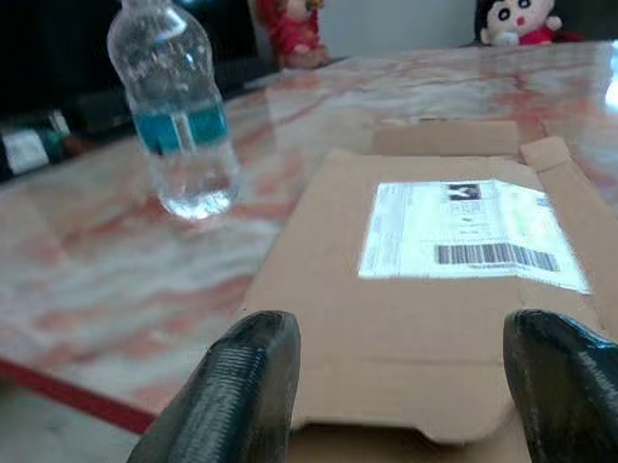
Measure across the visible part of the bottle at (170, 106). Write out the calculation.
Physical span ≈ 5.2 cm
Edge pixels: (133, 120), (218, 90)
Span in the image = √((218 − 133)² + (120 − 90)²) = 90 px
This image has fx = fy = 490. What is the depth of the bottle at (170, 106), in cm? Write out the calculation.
Depth = focal length × physical span / span in the image = 490 × 5.2 / 90 = 28.3 cm
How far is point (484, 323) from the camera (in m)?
0.163
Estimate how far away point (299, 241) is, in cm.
22.4
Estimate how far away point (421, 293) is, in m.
0.180
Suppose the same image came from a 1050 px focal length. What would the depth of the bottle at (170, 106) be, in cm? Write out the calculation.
Depth = focal length × physical span / span in the image = 1050 × 5.2 / 90 = 60.7 cm
